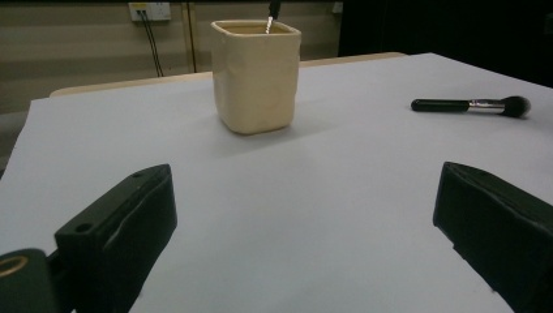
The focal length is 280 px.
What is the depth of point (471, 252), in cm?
8.0
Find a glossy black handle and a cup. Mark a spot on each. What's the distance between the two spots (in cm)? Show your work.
Glossy black handle: pixel (421, 104), depth: about 40.0 cm
Cup: pixel (254, 55), depth: about 27.0 cm
Difference across the image: about 22.8 cm
Depth difference = 40.0 - 27.0 = 13.0 cm
Distance = sqrt(difference across the image^2 + depth difference^2) = sqrt(22.8^2 + 13.0^2) = 26.2 cm
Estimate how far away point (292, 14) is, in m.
1.63
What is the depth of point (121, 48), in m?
1.28
